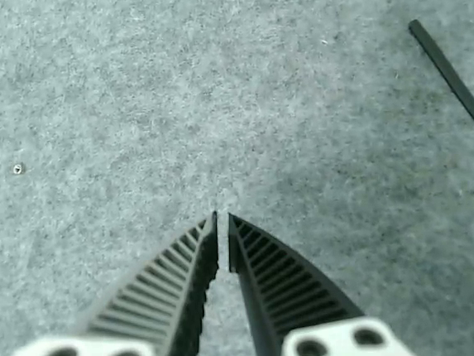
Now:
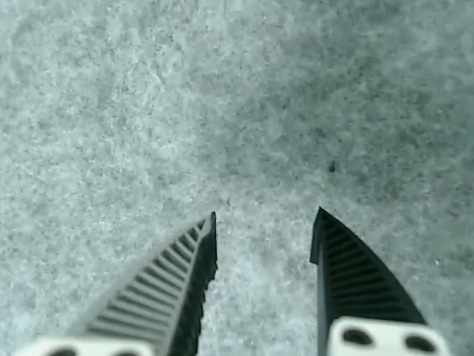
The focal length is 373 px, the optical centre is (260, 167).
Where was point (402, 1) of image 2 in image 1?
[420, 187]
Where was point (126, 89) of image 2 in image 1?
[187, 216]
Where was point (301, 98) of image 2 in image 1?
[329, 250]
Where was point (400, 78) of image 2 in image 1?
[416, 249]
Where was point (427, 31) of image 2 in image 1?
[440, 215]
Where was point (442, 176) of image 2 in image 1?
[452, 347]
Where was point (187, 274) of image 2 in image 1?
on the gripper
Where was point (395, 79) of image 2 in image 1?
[412, 249]
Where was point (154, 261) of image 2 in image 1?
on the gripper
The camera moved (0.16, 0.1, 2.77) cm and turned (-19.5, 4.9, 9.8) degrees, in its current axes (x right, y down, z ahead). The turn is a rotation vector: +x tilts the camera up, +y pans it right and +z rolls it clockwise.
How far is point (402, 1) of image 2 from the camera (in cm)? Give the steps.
In image 1: (420, 187)
Lens distortion: small
Corrected for the turn = (420, 187) rotated by (19.5, -4.9, -9.8) degrees = (381, 33)
Parallax in y = 33 - 1 = 32 px
Pixels from centre = 33 - 167 = -134 px
Depth = (focal length × move down - pixels from centre × move ahead) / parallax = (373 × 0.1 - (-134) × 2.77) / 32 = (37.3 - (-371.18)) / 32 = 408.48 / 32 = 12.8 cm
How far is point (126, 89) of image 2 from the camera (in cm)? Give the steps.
In image 1: (187, 216)
Lens distortion: small
Corrected for the turn = (187, 216) rotated by (19.5, -4.9, -9.8) degrees = (151, 103)
Parallax in x = 151 - 126 = 25 px
Pixels from centre = 151 - 260 = -109 px
Depth = (focal length × move right - pixels from centre × move ahead) / parallax = (373 × 0.16 - (-109) × 2.77) / 25 = (59.68 - (-301.93)) / 25 = 361.61 / 25 = 14.5 cm
